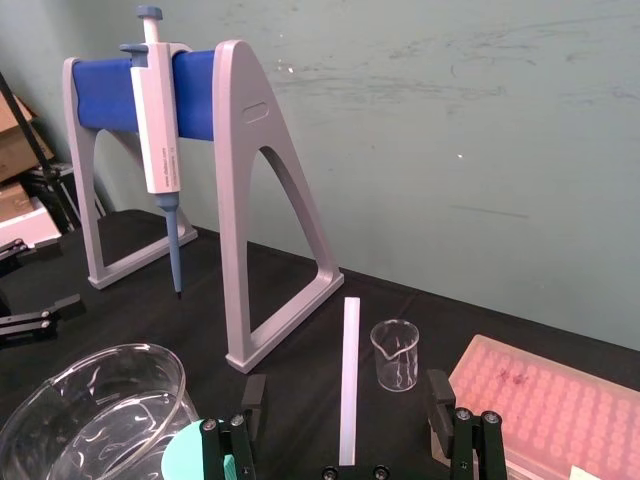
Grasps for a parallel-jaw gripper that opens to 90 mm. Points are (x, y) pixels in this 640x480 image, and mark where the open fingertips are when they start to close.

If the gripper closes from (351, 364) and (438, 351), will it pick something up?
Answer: Yes

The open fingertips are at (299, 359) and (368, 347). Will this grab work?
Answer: No

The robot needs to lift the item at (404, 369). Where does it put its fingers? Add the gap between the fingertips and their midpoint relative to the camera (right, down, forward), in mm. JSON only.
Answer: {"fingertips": [[360, 361], [432, 361]], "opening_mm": 61, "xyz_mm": [61, 98, 335]}

